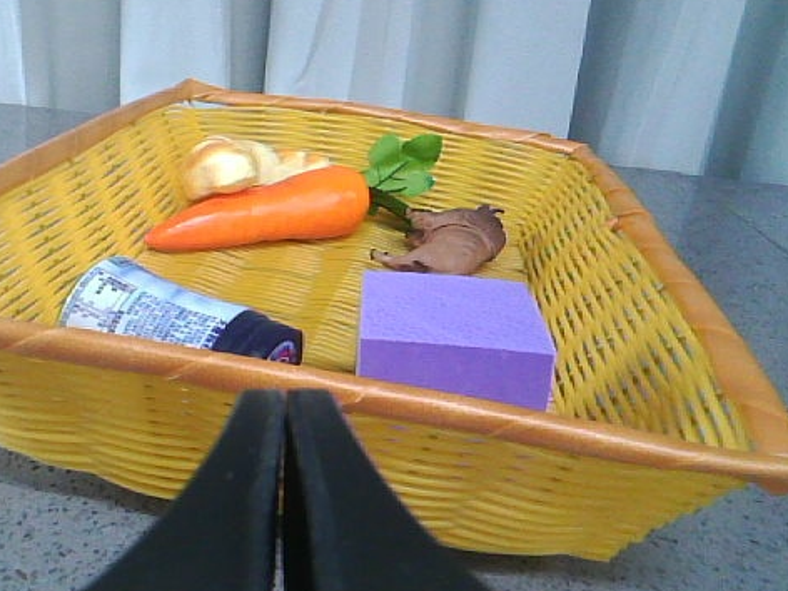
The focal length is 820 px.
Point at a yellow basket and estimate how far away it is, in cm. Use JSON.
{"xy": [668, 418], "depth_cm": 26.7}
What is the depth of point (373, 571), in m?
0.07
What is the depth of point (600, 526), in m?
0.24
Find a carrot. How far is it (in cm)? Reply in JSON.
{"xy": [319, 202], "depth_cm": 47.9}
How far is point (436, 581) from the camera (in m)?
0.07
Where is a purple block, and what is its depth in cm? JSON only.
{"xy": [453, 334], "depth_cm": 26.4}
